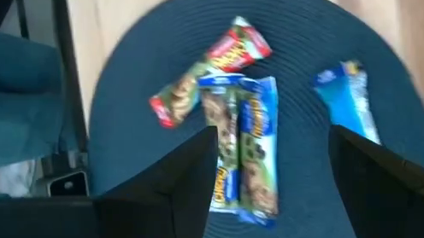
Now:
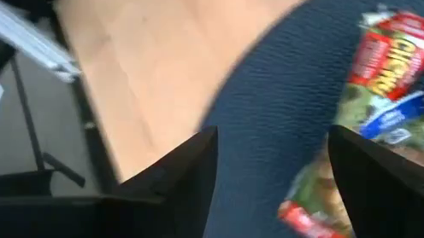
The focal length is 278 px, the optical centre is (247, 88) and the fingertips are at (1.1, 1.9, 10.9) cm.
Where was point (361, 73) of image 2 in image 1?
[213, 51]
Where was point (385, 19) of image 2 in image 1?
[245, 26]
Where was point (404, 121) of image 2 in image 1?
[226, 84]
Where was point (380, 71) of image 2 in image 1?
[222, 55]
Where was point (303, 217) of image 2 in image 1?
[160, 106]
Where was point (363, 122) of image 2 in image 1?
[202, 76]
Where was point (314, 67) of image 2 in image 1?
[197, 32]
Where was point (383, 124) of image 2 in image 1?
[214, 81]
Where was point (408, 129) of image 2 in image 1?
[226, 89]
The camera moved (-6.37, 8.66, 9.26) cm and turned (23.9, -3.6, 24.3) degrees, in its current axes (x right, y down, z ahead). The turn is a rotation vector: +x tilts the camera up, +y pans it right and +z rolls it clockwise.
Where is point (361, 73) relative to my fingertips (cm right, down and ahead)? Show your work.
Match in image 1: (213, 51)
Lens distortion: small
Corrected for the turn = (213, 51) rotated by (-23.9, 3.6, -24.3) degrees = (242, 180)
Shift in x = 242 - 361 = -119 px
Pixels from centre = 242 - 247 = -5 px
Depth = (focal length * move right - pixels from centre * move ahead) / shift = (278 * (-6.37) - (-5) * 9.26) / (-119) = (-1770.86 - (-46.3)) / (-119) = -1724.56 / (-119) = 14.5 cm
Right of the camera = (x - centre x) * depth / focal length = (361 - 247) * 14.5 / 278 = 5.9 cm
Down from the camera = (y - centre y) * depth / focal length = (73 - 88) * 14.5 / 278 = -0.8 cm
Offset = (right, down, depth) - fingertips = (5.9, -0.8, 14.5) - (1.1, 1.9, 10.9) = (4.8, -2.7, 3.6) cm
Would closing now pinch that exact spot? no
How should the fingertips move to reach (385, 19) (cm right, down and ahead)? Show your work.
Match in image 1: (245, 26)
Lens distortion: small
Corrected for the turn = (245, 26) rotated by (-23.9, 3.6, -24.3) degrees = (261, 143)
Shift in x = 261 - 385 = -124 px
Pixels from centre = 261 - 247 = 14 px
Depth = (focal length * move right - pixels from centre * move ahead) / shift = (278 * (-6.37) - 14 * 9.26) / (-124) = (-1770.86 - 129.64) / (-124) = -1900.5 / (-124) = 15.3 cm
Right of the camera = (x - centre x) * depth / focal length = (385 - 247) * 15.3 / 278 = 7.6 cm
Down from the camera = (y - centre y) * depth / focal length = (19 - 88) * 15.3 / 278 = -3.8 cm
Offset = (right, down, depth) - fingertips = (7.6, -3.8, 15.3) - (1.1, 1.9, 10.9) = (6.5, -5.7, 4.4) cm
Would closing now pinch that exact spot? no
